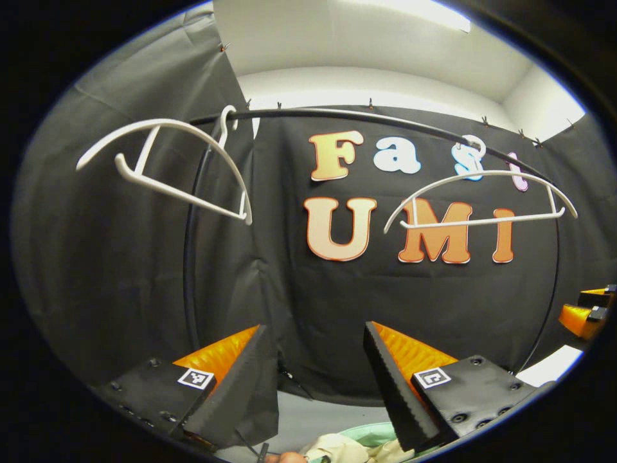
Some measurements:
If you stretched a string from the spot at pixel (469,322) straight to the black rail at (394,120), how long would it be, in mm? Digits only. 1076
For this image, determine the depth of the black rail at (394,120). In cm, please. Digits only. 27.8
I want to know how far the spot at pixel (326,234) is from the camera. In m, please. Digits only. 0.944
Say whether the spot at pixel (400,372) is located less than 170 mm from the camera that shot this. yes
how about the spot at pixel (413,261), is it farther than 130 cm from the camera no
